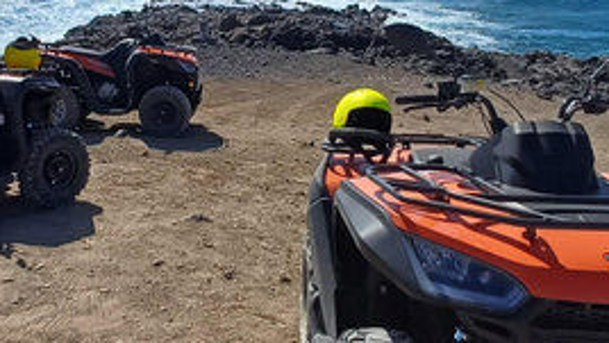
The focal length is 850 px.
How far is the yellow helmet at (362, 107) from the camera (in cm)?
480.5
